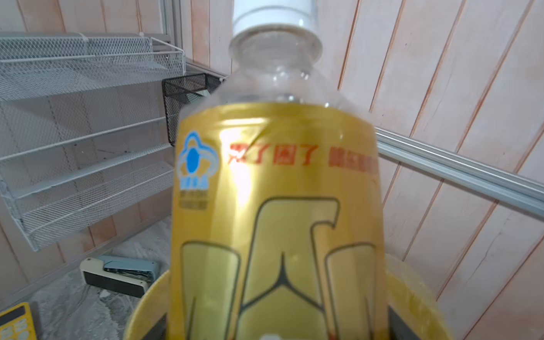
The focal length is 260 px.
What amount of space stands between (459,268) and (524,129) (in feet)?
0.77

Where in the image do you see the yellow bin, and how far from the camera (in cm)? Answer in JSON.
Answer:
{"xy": [419, 305], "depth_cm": 25.4}

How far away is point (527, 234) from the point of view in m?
0.37

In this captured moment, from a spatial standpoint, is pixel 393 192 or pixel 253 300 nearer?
pixel 253 300

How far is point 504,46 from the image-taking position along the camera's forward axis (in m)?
0.32

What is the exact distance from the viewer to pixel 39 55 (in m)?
0.44

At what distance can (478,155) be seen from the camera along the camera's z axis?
37.3cm

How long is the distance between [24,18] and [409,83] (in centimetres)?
64.1

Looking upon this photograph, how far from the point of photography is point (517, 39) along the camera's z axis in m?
0.31

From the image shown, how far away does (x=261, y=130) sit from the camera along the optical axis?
67 mm

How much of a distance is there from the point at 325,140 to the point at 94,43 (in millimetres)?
590

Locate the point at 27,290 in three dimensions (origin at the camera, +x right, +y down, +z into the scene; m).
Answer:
(-0.535, 0.248, 0.579)

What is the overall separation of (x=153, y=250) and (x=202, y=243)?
66.8 cm

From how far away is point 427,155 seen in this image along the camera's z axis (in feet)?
1.24

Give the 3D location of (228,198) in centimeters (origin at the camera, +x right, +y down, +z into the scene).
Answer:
(-1.1, 0.7, 6.6)

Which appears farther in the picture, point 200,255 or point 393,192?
point 393,192

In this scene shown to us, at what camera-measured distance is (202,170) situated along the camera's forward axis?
71 millimetres

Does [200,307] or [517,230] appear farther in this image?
[517,230]
